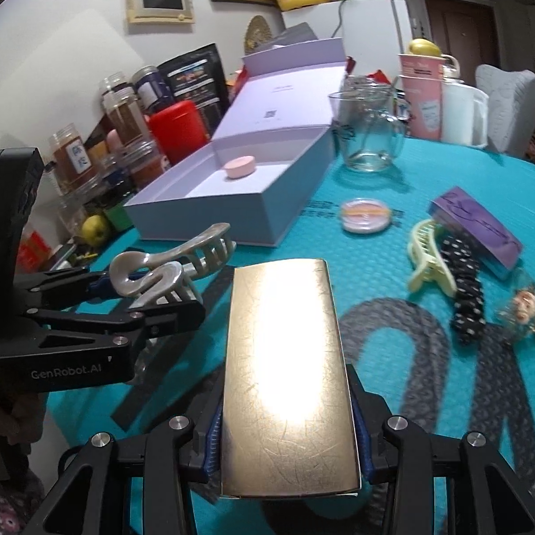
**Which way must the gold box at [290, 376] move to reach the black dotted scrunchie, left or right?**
right

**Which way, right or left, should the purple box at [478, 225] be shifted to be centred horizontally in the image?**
left

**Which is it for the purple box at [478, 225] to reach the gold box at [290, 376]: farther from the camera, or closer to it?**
closer

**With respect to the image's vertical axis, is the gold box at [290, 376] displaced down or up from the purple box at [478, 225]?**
down

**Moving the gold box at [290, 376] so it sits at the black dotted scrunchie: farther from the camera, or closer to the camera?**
farther

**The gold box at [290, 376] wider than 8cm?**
No

